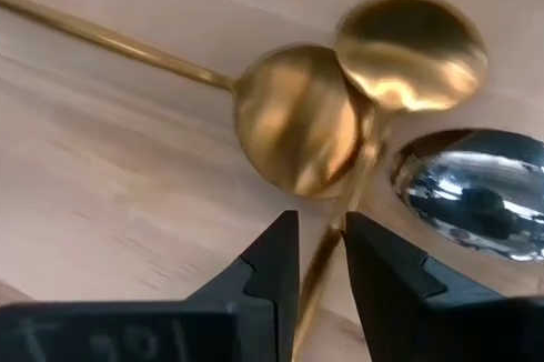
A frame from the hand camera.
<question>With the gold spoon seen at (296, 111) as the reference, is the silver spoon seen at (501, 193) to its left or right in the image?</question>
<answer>right</answer>
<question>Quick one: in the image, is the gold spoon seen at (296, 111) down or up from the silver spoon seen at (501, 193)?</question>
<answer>up</answer>
